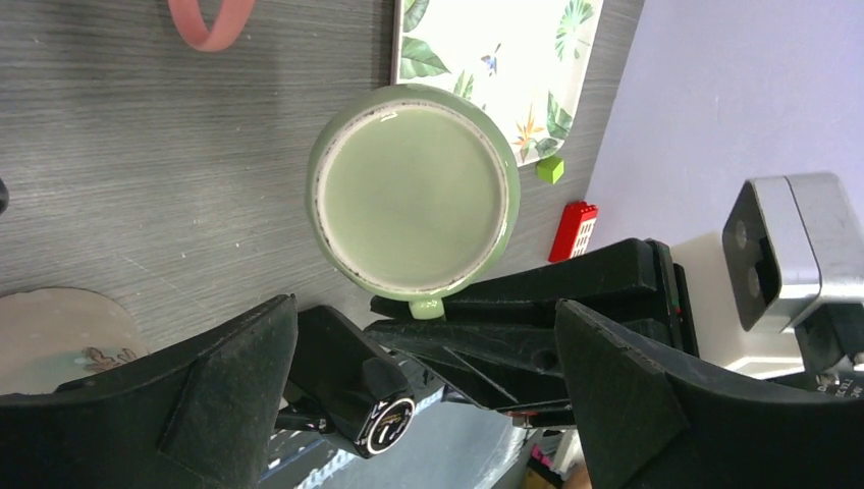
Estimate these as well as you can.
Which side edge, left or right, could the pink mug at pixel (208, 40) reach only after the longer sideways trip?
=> right
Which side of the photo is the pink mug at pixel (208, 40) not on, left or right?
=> right
